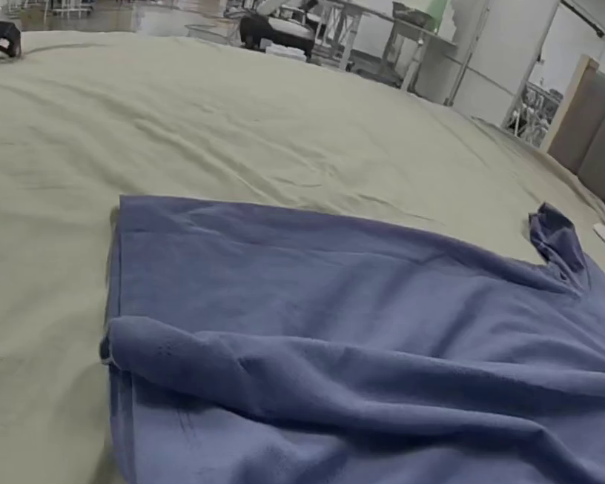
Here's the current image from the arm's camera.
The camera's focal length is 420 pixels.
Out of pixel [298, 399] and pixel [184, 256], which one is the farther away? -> Pixel [184, 256]
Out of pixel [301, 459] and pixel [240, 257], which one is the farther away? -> Pixel [240, 257]
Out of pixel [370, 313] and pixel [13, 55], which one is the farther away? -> Pixel [13, 55]
